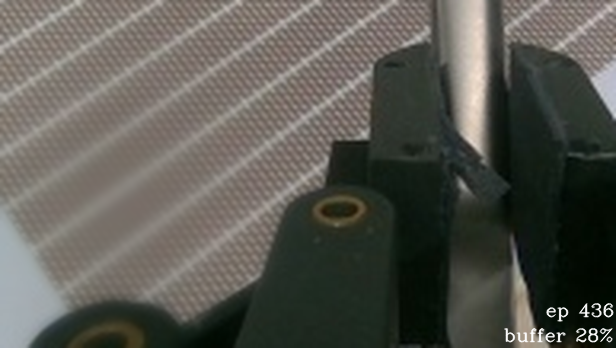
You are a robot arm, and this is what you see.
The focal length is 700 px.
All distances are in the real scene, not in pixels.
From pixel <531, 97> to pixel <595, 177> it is 1.6 cm.
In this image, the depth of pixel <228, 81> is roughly 18.6 cm.
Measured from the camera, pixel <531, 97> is 8.1 cm away.
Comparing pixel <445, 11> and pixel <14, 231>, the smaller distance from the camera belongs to pixel <445, 11>.
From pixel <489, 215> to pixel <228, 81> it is 11.1 cm.
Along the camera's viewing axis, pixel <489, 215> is 8.9 cm out.
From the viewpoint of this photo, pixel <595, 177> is 6.9 cm away.
